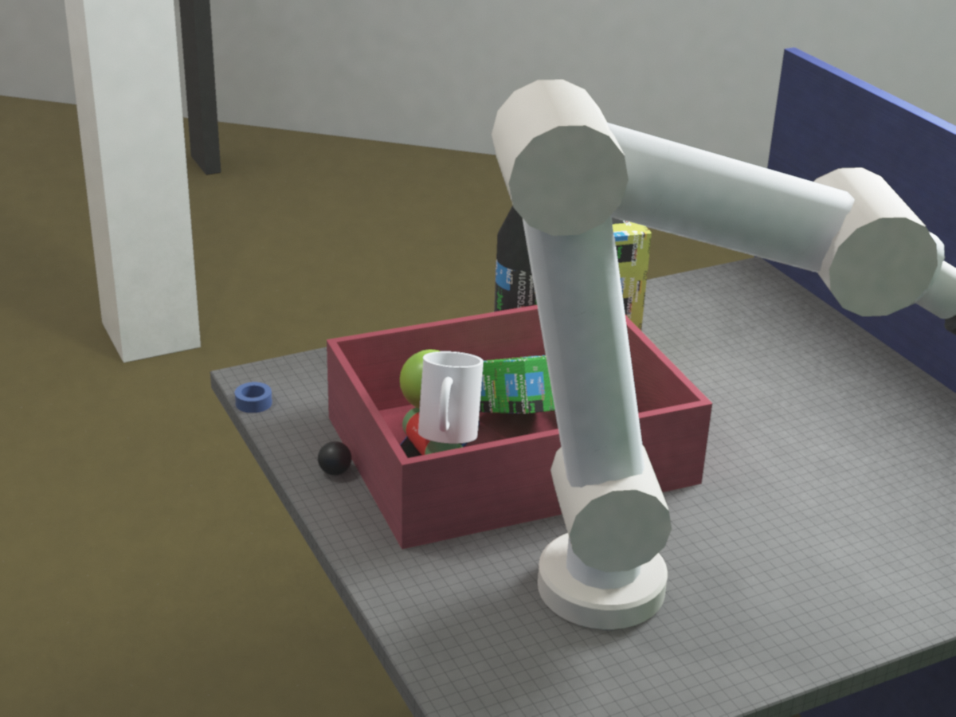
Prompt: Who's farther from the camera here, point <649, 494> or point <695, 465>?
Response: Point <695, 465>.

Prompt: the depth at the ball seen at <334, 458>? Round it. Write numbers in words.
Response: One hundred seventy-seven centimetres.

Prompt: How far apart, point to point, are the ball seen at <334, 458> and the mug seen at <450, 397>? Round it. Write numbers in words.
Response: Eighteen centimetres.

